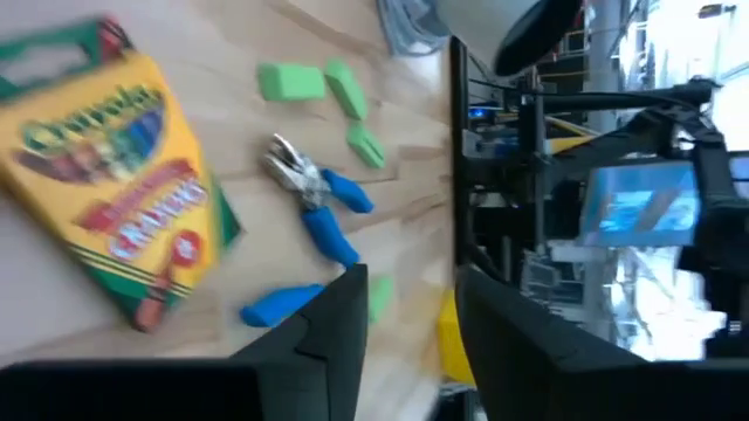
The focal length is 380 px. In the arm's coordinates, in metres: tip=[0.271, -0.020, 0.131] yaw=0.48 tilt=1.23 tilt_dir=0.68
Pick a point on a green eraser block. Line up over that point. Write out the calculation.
Green eraser block: at (293, 82)
Where the gripper would land: (126, 246)
Gap right in the picture ≈ 0.122 m
Gap up in the picture ≈ 0.082 m
Picture right, in the arm's axes = (cos(yaw), sin(yaw)) = (cos(0.48), sin(0.48)) = (0.887, 0.462)
Picture up, in the arm's axes = (-sin(yaw), cos(yaw)) = (-0.462, 0.887)
Move = gap right × picture right + gap up × picture up = 0.122 × (0.887, 0.462) + 0.082 × (-0.462, 0.887) = (0.070, 0.129) m
Goal = tip + move = (0.271, -0.020) + (0.070, 0.129) = (0.341, 0.109) m
Distance to move = √(0.070² + 0.129²) = 0.147 m
Lined up already (within 0.02 m)? 0.147 ≥ 0.02, so no
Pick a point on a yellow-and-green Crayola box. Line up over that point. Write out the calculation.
Yellow-and-green Crayola box: at (108, 174)
Where the gripper would land: (126, 246)
Gap right in the picture ≈ -0.002 m
Gap up in the picture ≈ 0.029 m
Picture right, in the arm's axes = (cos(yaw), sin(yaw)) = (cos(0.48), sin(0.48)) = (0.887, 0.462)
Picture up, in the arm's axes = (-sin(yaw), cos(yaw)) = (-0.462, 0.887)
Move = gap right × picture right + gap up × picture up = -0.002 × (0.887, 0.462) + 0.029 × (-0.462, 0.887) = (-0.015, 0.025) m
Goal = tip + move = (0.271, -0.020) + (-0.015, 0.025) = (0.256, 0.005) m
Distance to move = √((-0.015)² + 0.025²) = 0.029 m
Lined up already (within 0.02 m)? 0.029 ≥ 0.02, so no
